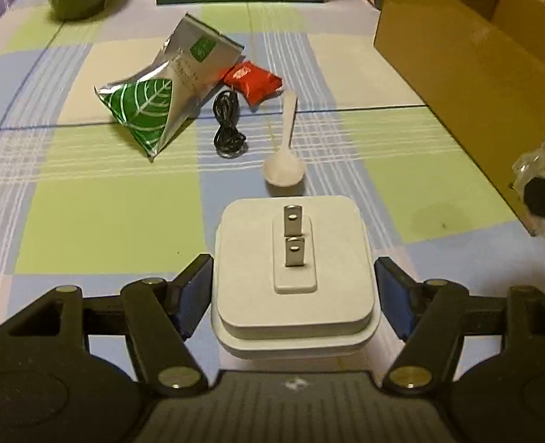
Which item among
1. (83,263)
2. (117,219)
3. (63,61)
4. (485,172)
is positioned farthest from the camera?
(63,61)

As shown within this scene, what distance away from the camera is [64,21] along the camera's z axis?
1.583ft

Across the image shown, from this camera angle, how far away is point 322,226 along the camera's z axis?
0.146 meters

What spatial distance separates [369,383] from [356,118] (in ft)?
1.179

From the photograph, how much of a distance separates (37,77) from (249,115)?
271 millimetres

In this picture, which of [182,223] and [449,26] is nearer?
[182,223]

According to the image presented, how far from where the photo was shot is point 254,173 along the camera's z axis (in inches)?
13.03

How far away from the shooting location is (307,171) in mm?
337

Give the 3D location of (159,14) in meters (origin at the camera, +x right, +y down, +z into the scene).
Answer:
(-0.171, -0.298, 0.507)

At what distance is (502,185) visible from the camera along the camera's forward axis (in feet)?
1.069

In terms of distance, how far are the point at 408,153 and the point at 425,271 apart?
0.133 meters

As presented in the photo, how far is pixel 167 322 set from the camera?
84 mm

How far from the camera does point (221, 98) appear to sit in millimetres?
378

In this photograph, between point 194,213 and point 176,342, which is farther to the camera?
point 194,213

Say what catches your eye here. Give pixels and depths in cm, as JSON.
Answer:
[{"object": "white plug adapter", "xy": [294, 274], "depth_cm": 13.2}, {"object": "counter", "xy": [54, 223], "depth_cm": 27.9}]

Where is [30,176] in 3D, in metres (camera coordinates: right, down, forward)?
(-0.217, -0.033, 0.305)

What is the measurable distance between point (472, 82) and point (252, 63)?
0.230 meters

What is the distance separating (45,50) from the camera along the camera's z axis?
43.1 centimetres
